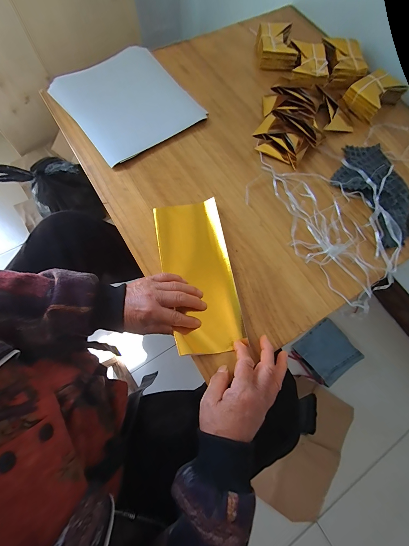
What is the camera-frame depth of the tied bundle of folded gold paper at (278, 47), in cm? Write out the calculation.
Opposite edges: (277, 22), (277, 70)
True size across the line of sight ≈ 10.7 cm
Apparent size = 70 − 22 = 48 px
Focal length ≈ 250 px
Distance from the camera = focal length × true size ÷ apparent size = 250 × 10.7 ÷ 48 = 55.7 cm
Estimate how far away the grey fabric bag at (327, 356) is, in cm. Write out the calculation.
Opposite edges: (307, 332), (344, 374)
True size across the line of sight ≈ 18.0 cm
Apparent size = √((344 − 307)² + (374 − 332)²) = 56 px
Distance from the camera = focal length × true size ÷ apparent size = 250 × 18.0 ÷ 56 = 80.4 cm
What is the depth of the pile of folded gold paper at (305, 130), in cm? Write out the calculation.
Opposite edges: (255, 148), (333, 98)
True size across the line of sight ≈ 18.3 cm
Apparent size = √((333 − 255)² + (148 − 98)²) = 93 px
Distance from the camera = focal length × true size ÷ apparent size = 250 × 18.3 ÷ 93 = 49.2 cm
